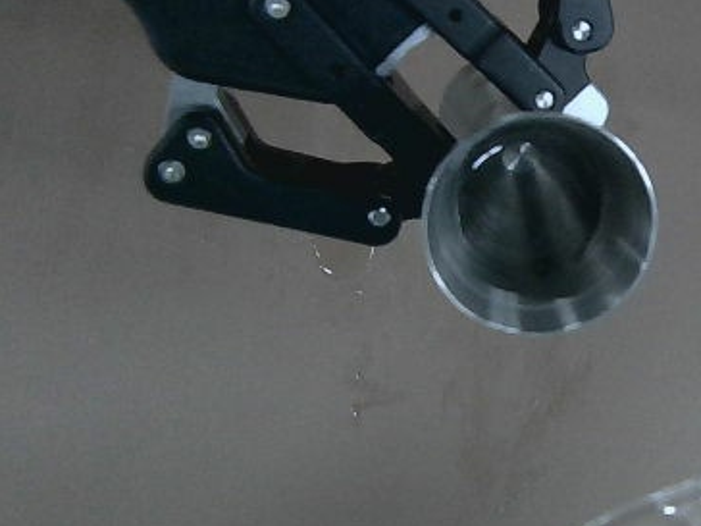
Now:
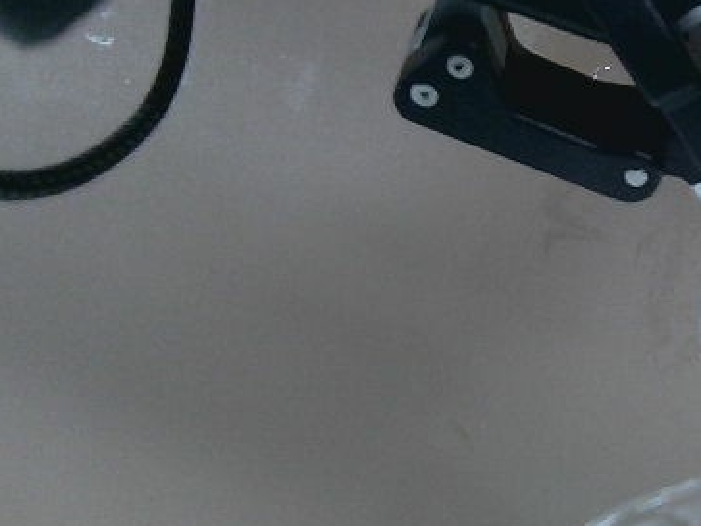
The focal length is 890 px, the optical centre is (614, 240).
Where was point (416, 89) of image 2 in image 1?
[164, 166]
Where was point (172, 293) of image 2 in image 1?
out of view
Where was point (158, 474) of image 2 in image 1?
out of view
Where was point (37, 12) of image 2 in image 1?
out of view
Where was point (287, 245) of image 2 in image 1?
[89, 485]
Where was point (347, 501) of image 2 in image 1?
out of view
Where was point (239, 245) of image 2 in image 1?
[36, 498]
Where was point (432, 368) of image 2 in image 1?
out of view
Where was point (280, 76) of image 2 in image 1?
[64, 316]
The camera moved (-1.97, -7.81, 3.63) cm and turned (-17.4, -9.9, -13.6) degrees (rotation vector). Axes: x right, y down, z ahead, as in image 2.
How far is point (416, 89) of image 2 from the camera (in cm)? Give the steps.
Same point in image 1: (164, 166)
Lens distortion: small
With the camera's turn undone = (164, 166) rotated by (17.4, 9.9, 13.6) degrees = (374, -197)
Parallax in y = -197 - 89 = -286 px
Pixels from centre = -197 - 240 = -437 px
Depth = (focal length * move down - pixels from centre * move ahead) / parallax = (890 * (-7.81) - (-437) * 3.63) / (-286) = (-6950.9 - (-1586.31)) / (-286) = -5364.59 / (-286) = 18.8 cm
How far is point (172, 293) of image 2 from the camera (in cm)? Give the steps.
Same point in image 1: out of view, so can't triangulate
Estimated depth ~ 46.2 cm
